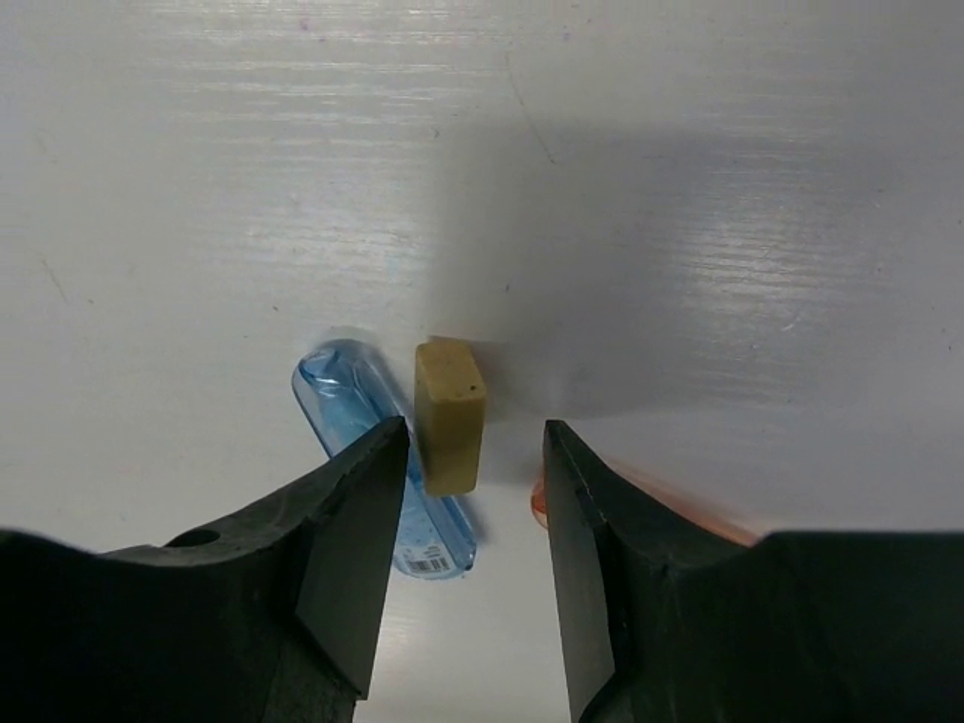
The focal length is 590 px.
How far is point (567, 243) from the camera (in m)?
0.127
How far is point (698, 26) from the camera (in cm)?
10.0
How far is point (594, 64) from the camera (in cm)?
10.6
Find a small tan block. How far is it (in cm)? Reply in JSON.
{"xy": [449, 387], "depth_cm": 13.2}
